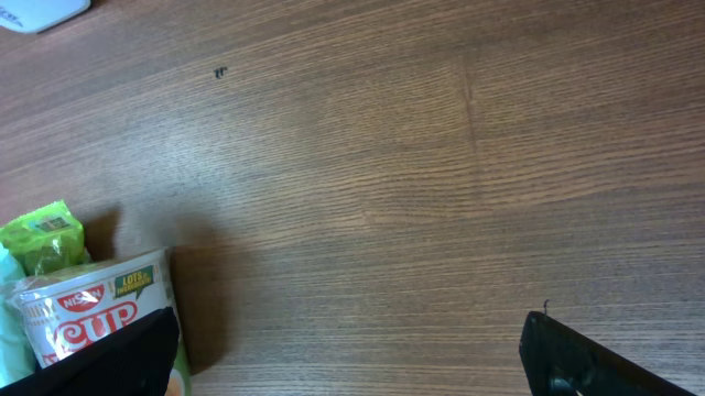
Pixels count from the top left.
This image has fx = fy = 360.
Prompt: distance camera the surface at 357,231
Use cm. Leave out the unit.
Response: 24.2

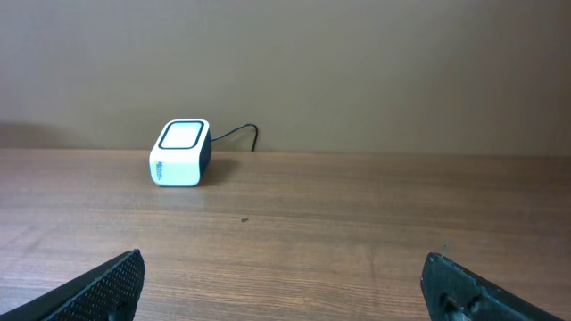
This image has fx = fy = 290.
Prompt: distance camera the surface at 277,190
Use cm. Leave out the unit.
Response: 49.4

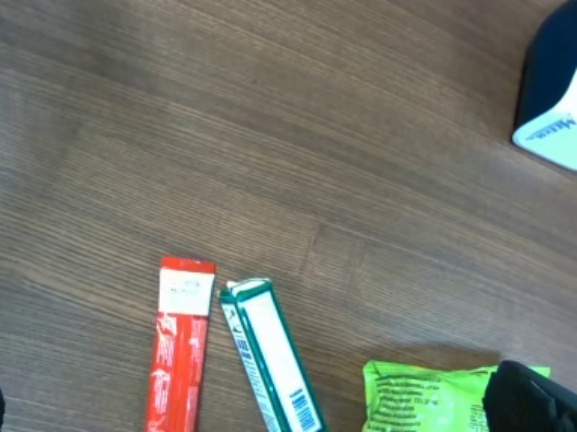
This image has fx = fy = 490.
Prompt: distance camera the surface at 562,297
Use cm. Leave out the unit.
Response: 40.1

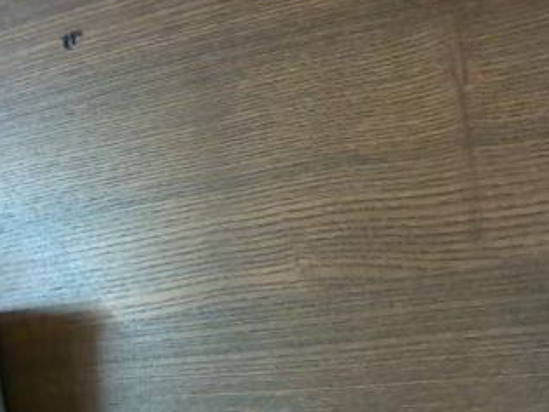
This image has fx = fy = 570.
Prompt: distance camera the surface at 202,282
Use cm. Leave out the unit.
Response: 25.0

